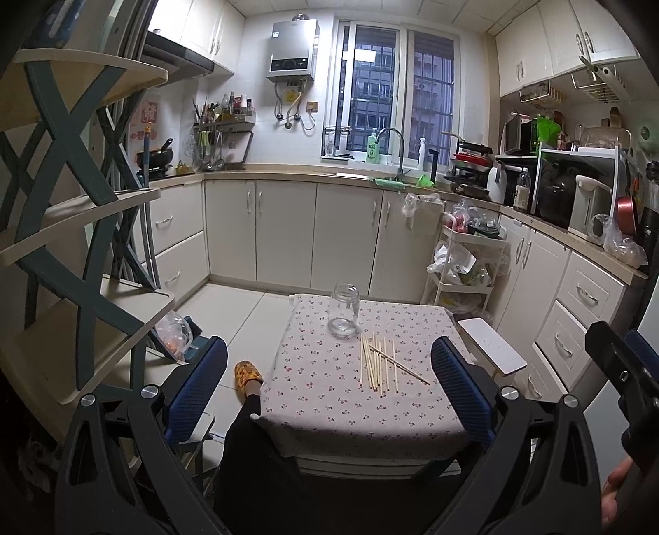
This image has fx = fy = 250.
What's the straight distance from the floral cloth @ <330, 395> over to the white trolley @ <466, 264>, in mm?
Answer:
1024 millimetres
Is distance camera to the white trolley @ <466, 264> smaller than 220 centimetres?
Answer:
yes
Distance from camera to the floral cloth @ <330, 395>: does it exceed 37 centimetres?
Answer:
yes
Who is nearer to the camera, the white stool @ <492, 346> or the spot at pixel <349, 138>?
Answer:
the white stool @ <492, 346>
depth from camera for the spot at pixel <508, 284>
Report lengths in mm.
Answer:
1152 millimetres
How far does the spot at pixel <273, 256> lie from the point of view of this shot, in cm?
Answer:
160.8 centimetres
